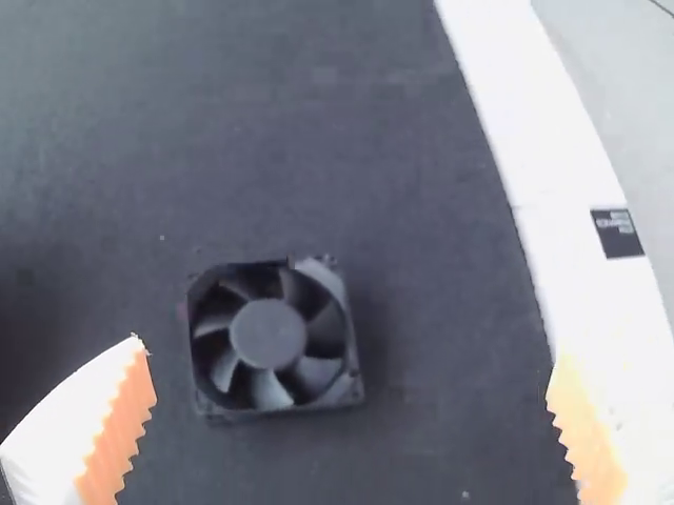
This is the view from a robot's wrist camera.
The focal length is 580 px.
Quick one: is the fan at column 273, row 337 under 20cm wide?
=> yes
